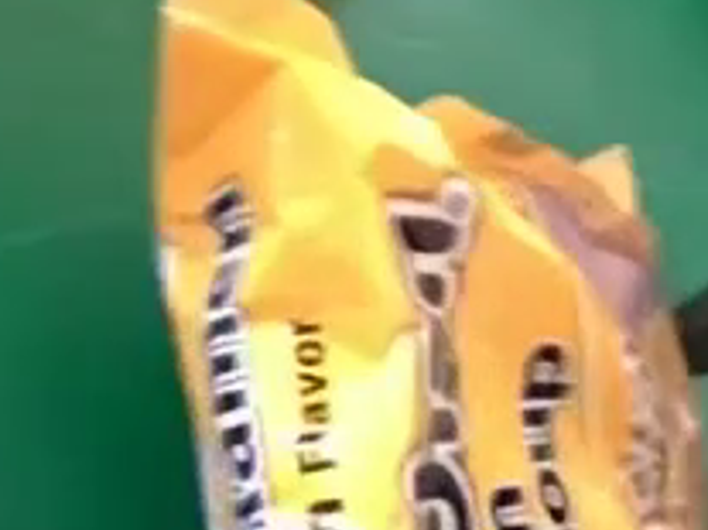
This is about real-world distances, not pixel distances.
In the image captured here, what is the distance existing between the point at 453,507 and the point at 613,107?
0.487 ft

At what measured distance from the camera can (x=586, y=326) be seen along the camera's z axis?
15.3 cm

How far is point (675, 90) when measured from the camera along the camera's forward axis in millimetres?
275

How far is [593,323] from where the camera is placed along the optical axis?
15.5cm

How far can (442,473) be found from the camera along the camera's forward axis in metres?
0.121

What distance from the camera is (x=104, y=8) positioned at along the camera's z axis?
6.03 inches

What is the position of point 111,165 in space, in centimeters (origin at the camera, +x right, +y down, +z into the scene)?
(-3.2, -1.3, 14.5)

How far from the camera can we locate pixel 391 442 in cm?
11.6

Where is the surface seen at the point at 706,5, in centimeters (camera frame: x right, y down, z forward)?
(8.7, -6.4, 30.3)

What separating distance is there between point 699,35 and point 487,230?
0.175m

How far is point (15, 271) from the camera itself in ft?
0.425

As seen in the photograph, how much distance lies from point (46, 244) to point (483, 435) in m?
0.057

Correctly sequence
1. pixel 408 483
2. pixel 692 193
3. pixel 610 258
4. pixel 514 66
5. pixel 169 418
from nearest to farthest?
1. pixel 408 483
2. pixel 169 418
3. pixel 610 258
4. pixel 514 66
5. pixel 692 193

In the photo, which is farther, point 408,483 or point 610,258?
point 610,258

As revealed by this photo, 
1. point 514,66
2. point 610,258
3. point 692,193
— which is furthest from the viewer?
point 692,193

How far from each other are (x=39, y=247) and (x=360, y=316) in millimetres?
42

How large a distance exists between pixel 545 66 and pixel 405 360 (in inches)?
5.02

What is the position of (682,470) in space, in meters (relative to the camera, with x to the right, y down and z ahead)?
(0.048, 0.031, 0.171)

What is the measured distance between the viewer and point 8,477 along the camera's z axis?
120 millimetres

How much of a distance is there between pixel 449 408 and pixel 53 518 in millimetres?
47

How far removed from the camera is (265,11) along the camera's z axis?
5.24 inches

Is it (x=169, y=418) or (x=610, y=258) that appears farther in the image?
(x=610, y=258)

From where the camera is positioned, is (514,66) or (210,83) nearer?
(210,83)
